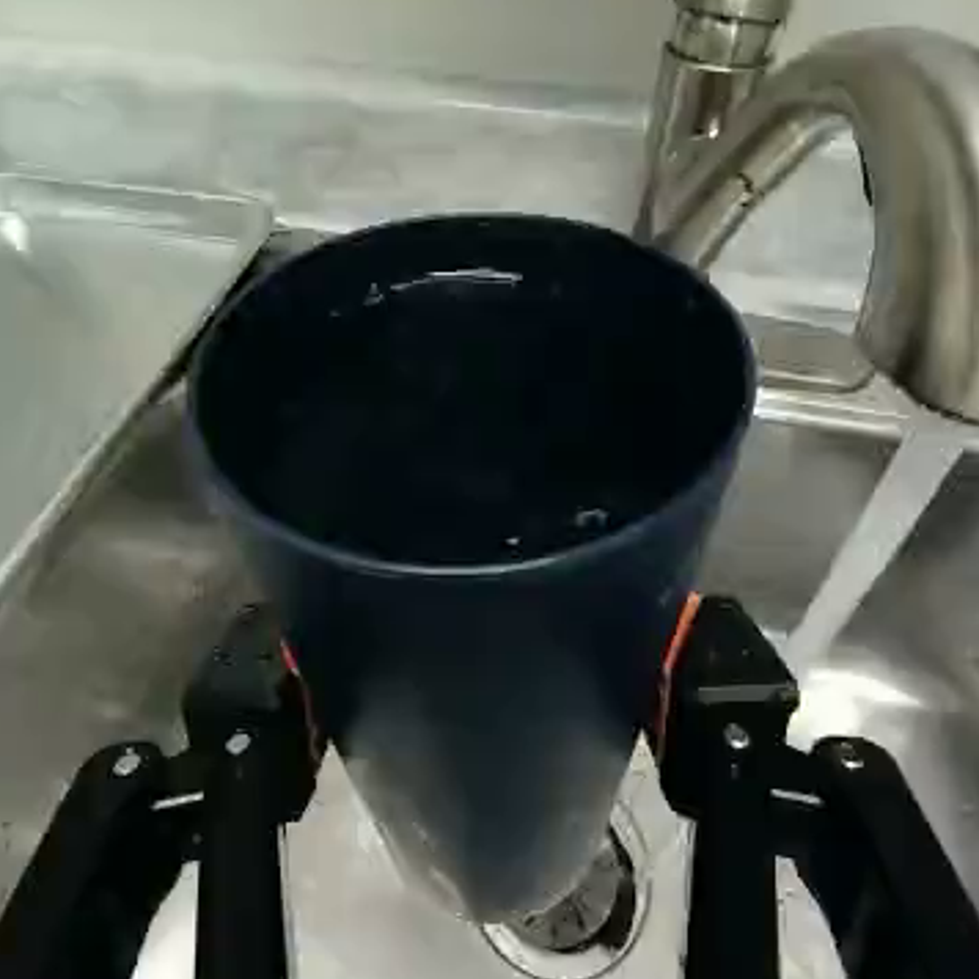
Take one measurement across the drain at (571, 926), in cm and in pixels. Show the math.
Physical size ≈ 9.7 cm
Opposite edges: (520, 972), (645, 860)
Size in pixels = √((645 - 520)² + (972 - 860)²) = 168 px
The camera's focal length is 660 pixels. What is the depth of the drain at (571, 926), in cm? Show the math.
Depth = focal length × physical size / size in pixels = 660 × 9.7 / 168 = 38.1 cm
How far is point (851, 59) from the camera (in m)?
0.167
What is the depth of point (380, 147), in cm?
42.4
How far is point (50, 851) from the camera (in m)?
0.103
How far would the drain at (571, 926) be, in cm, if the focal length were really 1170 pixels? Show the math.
Depth = focal length × physical size / size in pixels = 1170 × 9.7 / 168 = 67.6 cm
